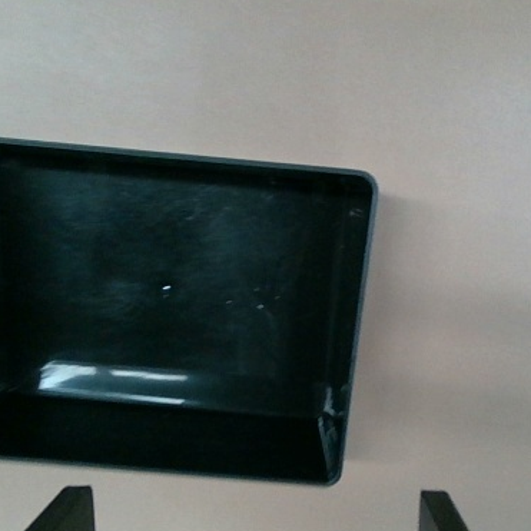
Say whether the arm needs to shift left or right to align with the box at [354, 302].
Right.
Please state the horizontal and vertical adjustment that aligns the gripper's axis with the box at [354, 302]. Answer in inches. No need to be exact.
2 in right / 1 in up.
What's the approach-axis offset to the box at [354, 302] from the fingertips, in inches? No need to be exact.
11 in.
